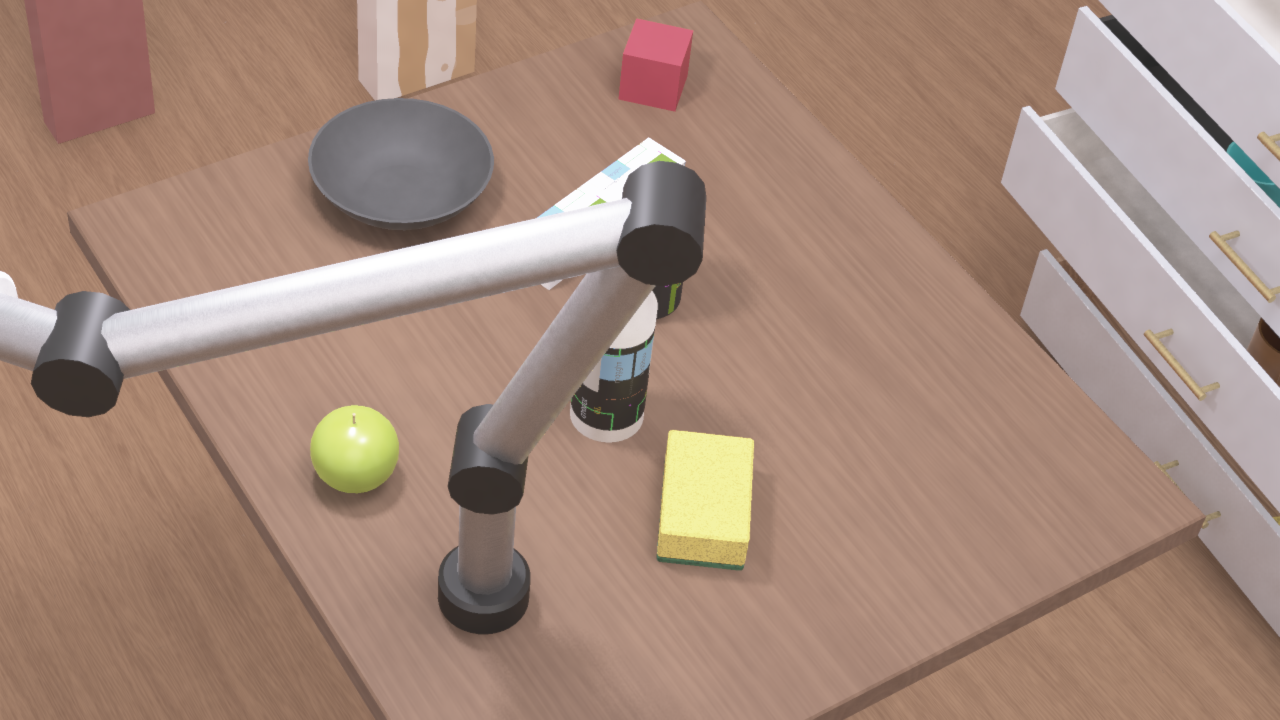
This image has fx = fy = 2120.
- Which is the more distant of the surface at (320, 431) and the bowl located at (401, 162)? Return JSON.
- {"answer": "bowl located at (401, 162)"}
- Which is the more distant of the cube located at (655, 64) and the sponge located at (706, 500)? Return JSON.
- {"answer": "cube"}
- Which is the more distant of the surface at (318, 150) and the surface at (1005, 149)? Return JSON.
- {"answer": "surface at (1005, 149)"}
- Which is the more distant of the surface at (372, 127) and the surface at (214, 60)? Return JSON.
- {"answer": "surface at (214, 60)"}
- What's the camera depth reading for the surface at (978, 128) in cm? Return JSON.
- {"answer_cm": 344}
